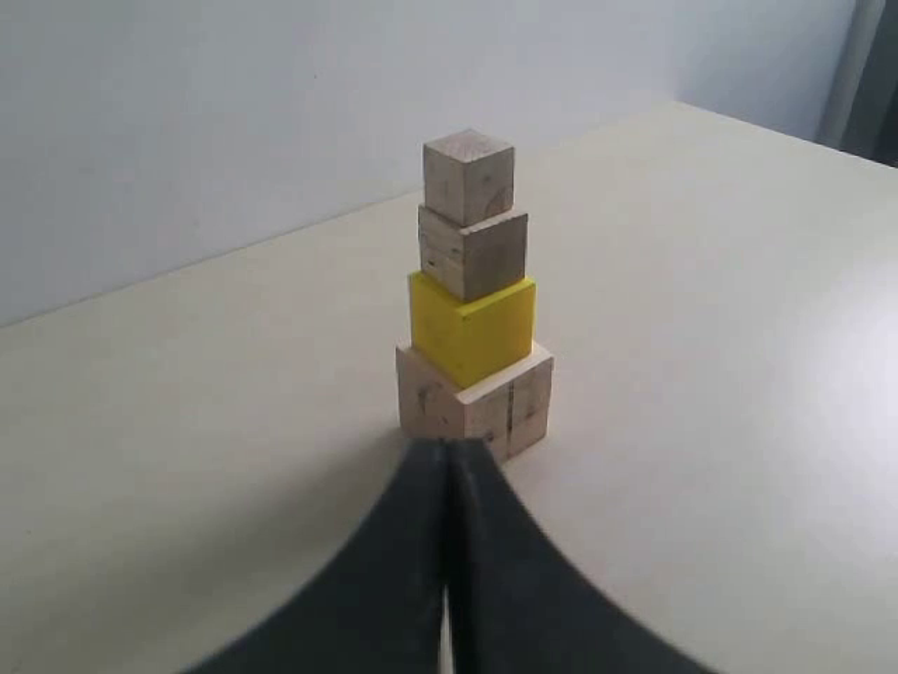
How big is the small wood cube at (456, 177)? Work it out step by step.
True size ≈ 5.2 cm
Edges: (424, 177), (512, 177)
Size in pixels = 512 - 424 = 88 px
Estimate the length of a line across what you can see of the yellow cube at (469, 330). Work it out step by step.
True size ≈ 8.1 cm
Edges: (411, 327), (532, 334)
Size in pixels = √((532 - 411)² + (334 - 327)²) = 121 px
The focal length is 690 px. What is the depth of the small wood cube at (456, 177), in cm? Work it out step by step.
Depth = focal length · true size / size in pixels = 690 · 5.2 / 88 = 40.8 cm
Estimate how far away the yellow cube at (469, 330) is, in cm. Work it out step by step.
Depth = focal length · true size / size in pixels = 690 · 8.1 / 121 = 46.2 cm
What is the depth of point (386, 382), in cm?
56.8
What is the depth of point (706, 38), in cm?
107.7
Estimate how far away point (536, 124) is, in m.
0.94
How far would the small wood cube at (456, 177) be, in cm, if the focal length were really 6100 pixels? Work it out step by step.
Depth = focal length · true size / size in pixels = 6100 · 5.2 / 88 = 360.5 cm
